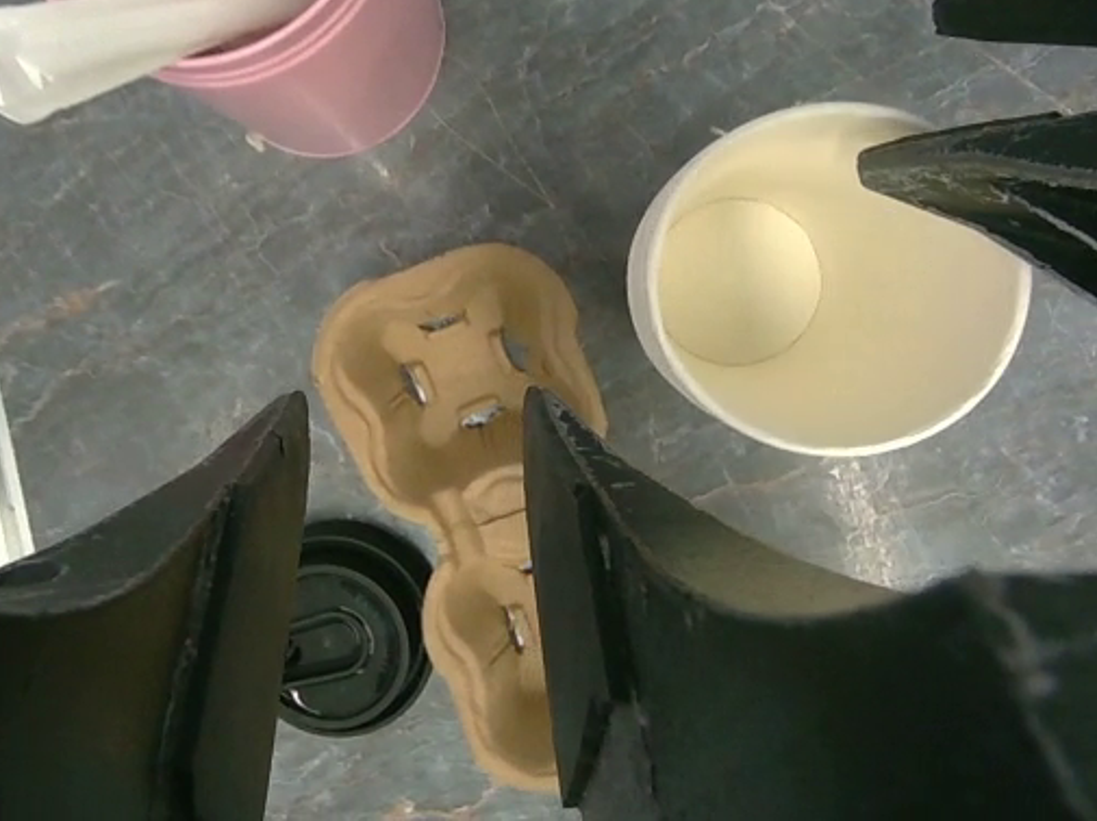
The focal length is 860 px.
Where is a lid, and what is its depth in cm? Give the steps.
Position in the image: (355, 652)
Edges: (348, 736), (375, 524)
Span in the image = √((375 - 348)² + (736 - 524)²) = 214 px
Physical span ≈ 8.8 cm
Depth = focal length × physical span / span in the image = 860 × 8.8 / 214 = 35.4 cm
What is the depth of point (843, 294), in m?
0.28
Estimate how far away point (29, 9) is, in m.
0.19
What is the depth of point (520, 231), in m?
0.38
